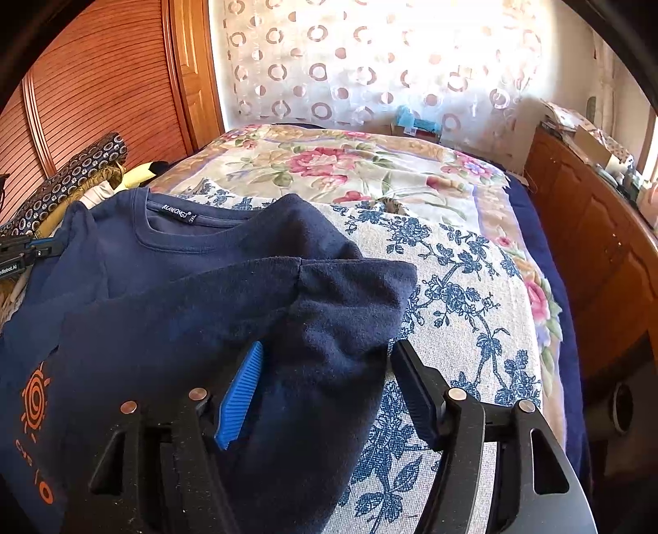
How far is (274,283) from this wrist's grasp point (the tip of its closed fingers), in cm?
4.7

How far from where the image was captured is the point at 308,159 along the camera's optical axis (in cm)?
87.4

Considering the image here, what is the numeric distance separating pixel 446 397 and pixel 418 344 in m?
0.063

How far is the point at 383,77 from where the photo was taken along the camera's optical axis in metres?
1.277

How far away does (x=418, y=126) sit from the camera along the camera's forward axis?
1.369 meters

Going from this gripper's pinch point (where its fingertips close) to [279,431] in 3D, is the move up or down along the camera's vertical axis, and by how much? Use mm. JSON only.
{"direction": "down", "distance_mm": 26}

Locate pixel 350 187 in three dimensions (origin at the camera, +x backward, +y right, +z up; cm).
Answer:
(-73.7, 6.7, 28.7)

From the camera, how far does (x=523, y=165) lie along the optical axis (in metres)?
1.303

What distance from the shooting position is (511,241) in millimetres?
595

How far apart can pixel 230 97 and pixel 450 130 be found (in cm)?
174.7

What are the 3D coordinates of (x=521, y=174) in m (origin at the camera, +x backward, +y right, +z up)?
(-1.356, 1.422, 0.794)

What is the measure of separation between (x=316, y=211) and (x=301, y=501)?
17.5 centimetres

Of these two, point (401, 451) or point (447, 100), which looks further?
point (447, 100)

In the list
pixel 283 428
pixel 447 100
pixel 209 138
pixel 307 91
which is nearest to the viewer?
pixel 283 428

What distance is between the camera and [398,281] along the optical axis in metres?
0.130

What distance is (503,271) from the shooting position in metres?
0.164

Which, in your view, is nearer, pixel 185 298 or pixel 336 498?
pixel 336 498

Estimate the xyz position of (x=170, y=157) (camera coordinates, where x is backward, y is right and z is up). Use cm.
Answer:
(-94.0, -74.4, 59.1)

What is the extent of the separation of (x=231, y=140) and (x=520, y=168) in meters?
1.882

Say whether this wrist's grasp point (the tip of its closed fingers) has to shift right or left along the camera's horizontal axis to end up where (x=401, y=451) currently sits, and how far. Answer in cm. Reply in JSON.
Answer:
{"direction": "right", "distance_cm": 3.4}

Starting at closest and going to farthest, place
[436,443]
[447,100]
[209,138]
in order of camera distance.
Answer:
[436,443] < [447,100] < [209,138]

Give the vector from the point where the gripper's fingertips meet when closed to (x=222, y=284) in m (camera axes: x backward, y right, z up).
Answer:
(-0.006, -0.060, 0.035)

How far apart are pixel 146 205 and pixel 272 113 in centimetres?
194.5

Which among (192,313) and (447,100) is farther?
(447,100)

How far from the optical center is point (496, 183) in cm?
82.5

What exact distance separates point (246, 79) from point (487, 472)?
231.6 cm

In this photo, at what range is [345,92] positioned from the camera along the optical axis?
142.6 cm
